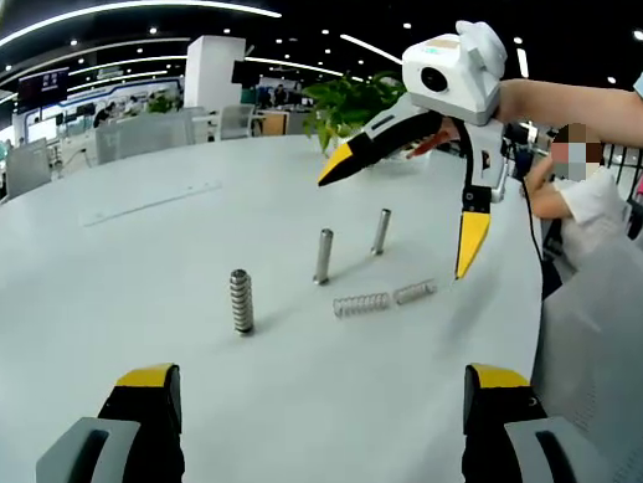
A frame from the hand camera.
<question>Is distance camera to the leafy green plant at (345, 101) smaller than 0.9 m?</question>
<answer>Yes</answer>
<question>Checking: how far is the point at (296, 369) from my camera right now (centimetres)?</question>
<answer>Around 17.4 cm.</answer>
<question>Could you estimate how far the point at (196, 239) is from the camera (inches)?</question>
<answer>About 12.4 in.</answer>
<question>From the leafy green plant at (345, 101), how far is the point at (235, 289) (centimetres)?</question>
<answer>61.7 cm or so.</answer>
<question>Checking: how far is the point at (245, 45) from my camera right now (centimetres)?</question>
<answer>I'd estimate 406.5 cm.</answer>
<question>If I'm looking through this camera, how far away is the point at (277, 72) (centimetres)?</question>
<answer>Estimated at 523.7 cm.</answer>
